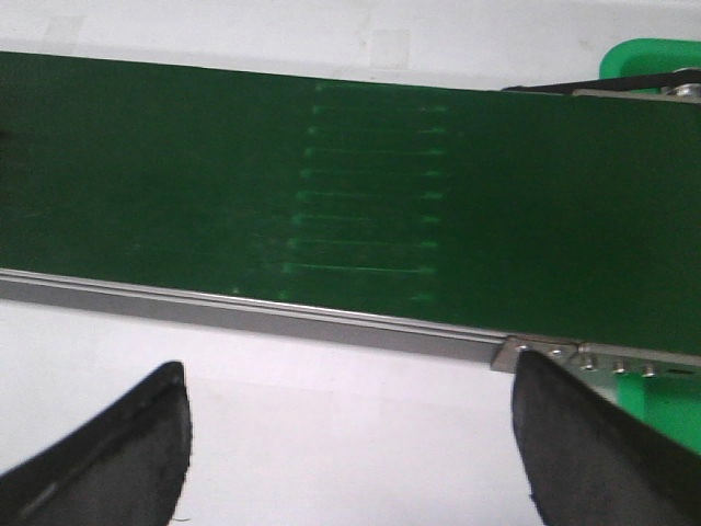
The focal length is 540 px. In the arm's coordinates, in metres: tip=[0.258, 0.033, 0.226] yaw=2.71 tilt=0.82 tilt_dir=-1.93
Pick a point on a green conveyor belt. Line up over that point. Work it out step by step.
Green conveyor belt: at (541, 214)
Going straight down, the gripper lands at: (389, 472)
Gap right in the image: about 0.090 m
Gap up in the image: about 0.123 m
Image right, in the arm's axes = (cos(yaw), sin(yaw)) = (cos(2.71), sin(2.71)) = (-0.908, 0.418)
Image up, in the arm's axes = (-sin(yaw), cos(yaw)) = (-0.418, -0.908)
Move = gap right * image right + gap up * image up = 0.090 * (-0.908, 0.418) + 0.123 * (-0.418, -0.908) = (-0.133, -0.074) m
New position = tip + move = (0.258, 0.033) + (-0.133, -0.074) = (0.125, -0.041) m
Distance to move = sqrt((-0.133)^2 + (-0.074)^2) = 0.152 m
Lined up already (within 0.02 m)? 0.152 >= 0.02, so no
